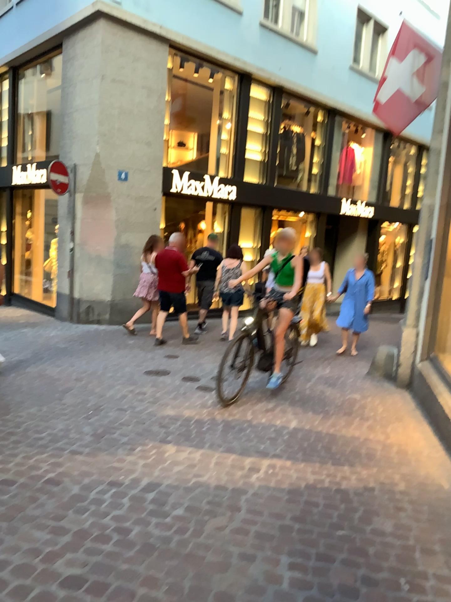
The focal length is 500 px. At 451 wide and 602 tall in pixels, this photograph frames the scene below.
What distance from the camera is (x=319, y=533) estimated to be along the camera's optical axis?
8.27 ft

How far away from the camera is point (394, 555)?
2.38m

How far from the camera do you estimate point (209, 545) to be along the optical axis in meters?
2.34

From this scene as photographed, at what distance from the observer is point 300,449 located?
3.71 metres

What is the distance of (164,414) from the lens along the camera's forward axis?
4273 millimetres

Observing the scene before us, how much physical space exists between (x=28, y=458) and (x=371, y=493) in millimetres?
2130

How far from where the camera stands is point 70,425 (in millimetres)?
3758

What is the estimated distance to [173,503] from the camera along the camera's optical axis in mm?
2717

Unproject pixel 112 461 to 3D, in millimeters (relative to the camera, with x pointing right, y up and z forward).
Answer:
(-719, -1069, 3211)

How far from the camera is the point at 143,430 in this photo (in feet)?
12.5

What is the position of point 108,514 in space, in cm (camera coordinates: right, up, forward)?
(-59, -112, 254)

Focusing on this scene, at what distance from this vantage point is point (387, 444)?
3963mm

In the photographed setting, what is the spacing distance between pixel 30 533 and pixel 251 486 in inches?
49.9

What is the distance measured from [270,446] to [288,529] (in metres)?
1.17

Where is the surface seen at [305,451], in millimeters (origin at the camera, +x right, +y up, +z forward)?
(594, -1154, 3674)
